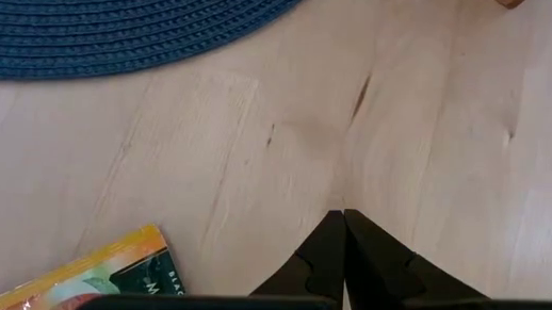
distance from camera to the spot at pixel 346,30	0.186 m
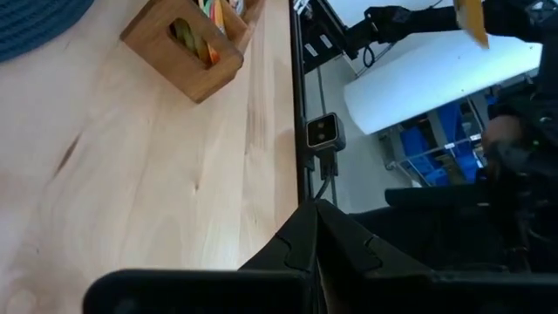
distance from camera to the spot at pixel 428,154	3.654 m
